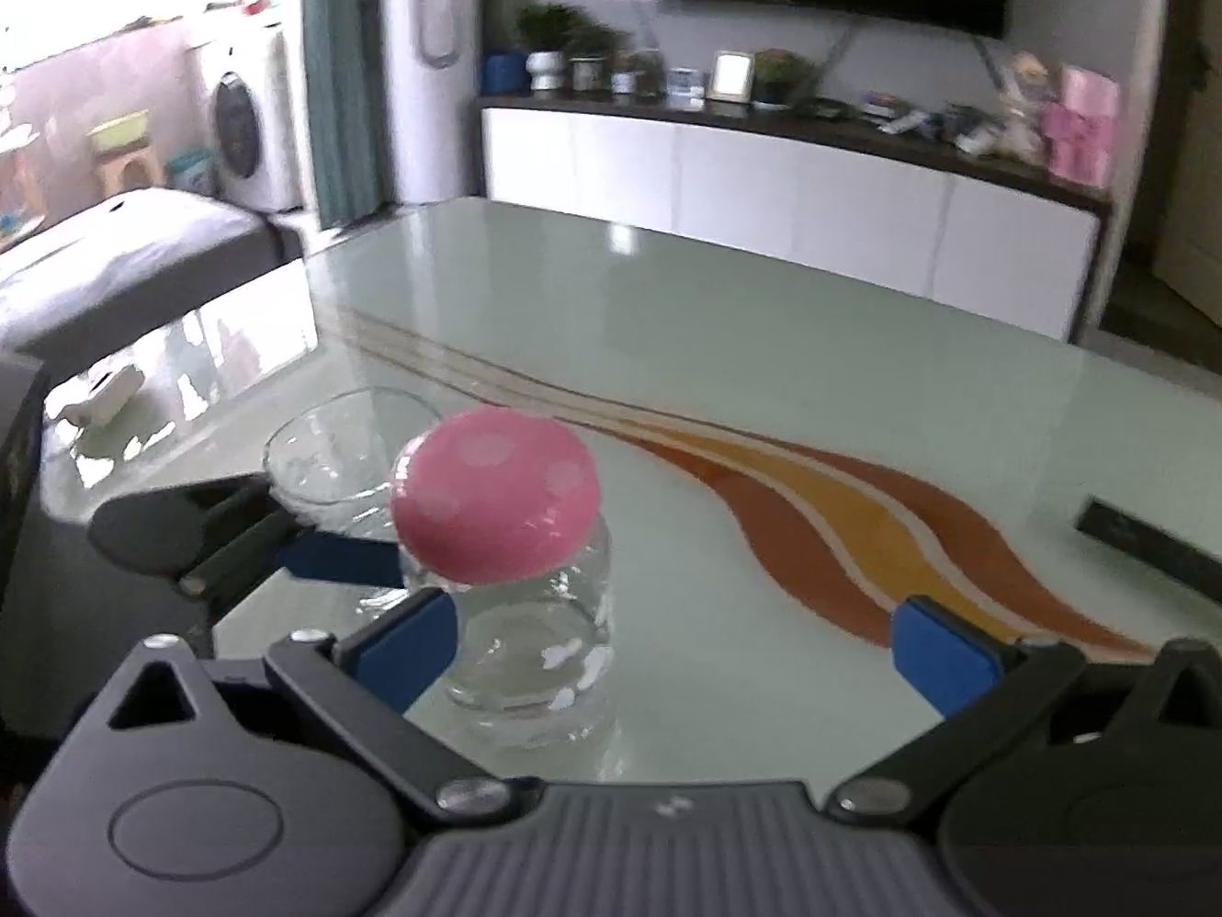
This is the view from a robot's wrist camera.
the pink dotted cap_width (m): 0.05
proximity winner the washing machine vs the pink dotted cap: pink dotted cap
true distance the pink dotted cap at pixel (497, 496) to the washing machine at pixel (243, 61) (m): 3.78
